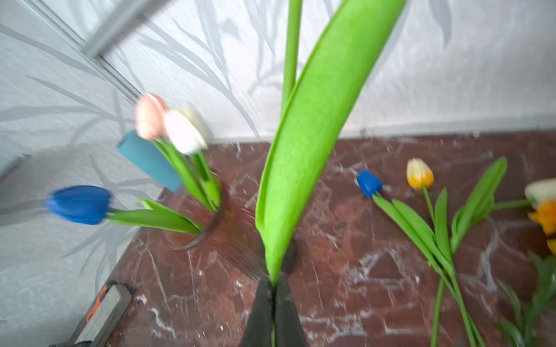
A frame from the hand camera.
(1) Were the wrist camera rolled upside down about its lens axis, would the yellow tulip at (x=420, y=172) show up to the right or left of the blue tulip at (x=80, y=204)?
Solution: Left
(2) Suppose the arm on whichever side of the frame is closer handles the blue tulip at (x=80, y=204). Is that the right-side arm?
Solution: No
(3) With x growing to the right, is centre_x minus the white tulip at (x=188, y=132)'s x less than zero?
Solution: No
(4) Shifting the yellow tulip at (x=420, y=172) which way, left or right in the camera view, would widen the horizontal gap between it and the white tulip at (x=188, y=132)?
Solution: Right
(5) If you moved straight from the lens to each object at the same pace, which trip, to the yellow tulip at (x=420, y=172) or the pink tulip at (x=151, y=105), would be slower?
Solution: The yellow tulip
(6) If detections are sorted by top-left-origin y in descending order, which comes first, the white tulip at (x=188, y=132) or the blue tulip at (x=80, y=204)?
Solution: The blue tulip
